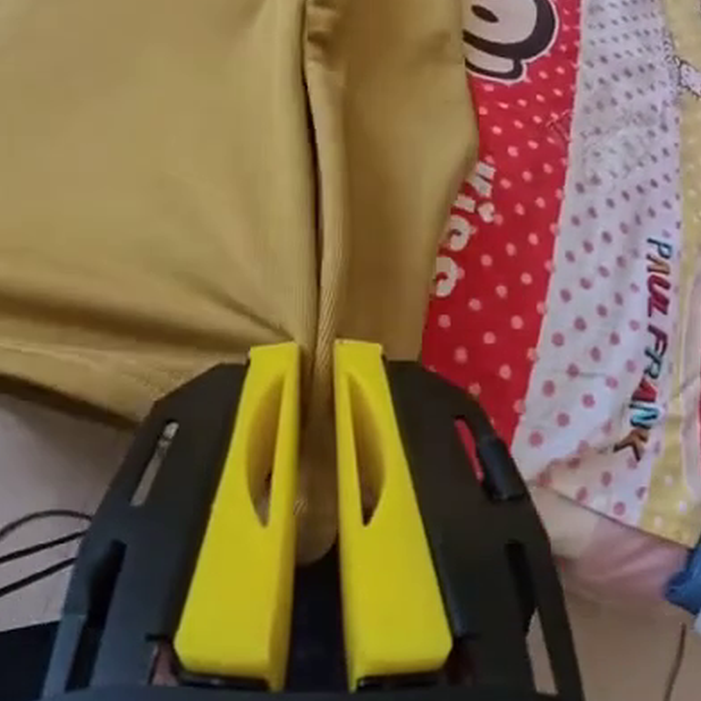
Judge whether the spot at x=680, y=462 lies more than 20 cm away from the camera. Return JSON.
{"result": true}
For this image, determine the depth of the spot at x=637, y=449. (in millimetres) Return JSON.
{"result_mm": 320}
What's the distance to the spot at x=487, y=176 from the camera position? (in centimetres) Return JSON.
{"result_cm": 35.6}
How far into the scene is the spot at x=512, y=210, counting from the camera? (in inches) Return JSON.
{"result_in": 13.9}
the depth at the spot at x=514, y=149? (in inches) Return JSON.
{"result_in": 14.7}
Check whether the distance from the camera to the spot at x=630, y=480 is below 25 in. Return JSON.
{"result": true}
